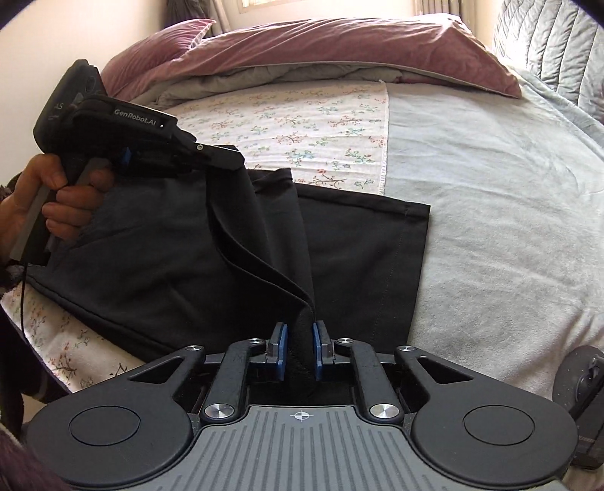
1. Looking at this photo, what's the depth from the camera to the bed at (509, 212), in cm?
24.6
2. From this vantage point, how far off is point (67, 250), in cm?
31.9
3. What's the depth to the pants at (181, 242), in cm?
27.7
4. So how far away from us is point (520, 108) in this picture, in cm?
45.8
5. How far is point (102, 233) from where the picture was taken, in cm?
32.7
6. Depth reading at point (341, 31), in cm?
58.3
